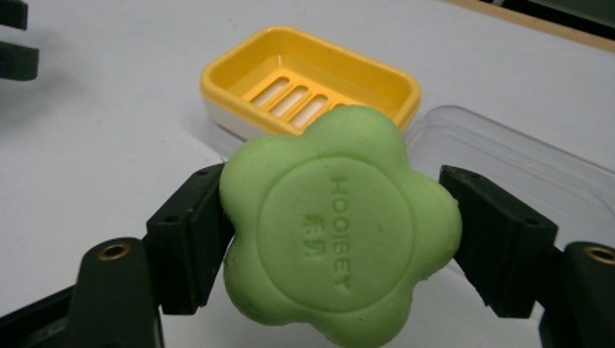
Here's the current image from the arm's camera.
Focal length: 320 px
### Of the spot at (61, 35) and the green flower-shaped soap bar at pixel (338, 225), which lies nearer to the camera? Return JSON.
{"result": "green flower-shaped soap bar at pixel (338, 225)"}

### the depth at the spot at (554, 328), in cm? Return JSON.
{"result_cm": 6.4}

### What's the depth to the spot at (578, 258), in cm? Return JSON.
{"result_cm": 6.2}

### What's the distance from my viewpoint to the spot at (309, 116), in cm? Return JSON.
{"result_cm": 22.5}

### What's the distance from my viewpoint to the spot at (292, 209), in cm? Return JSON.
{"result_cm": 7.0}

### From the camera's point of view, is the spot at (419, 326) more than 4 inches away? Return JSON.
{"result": true}

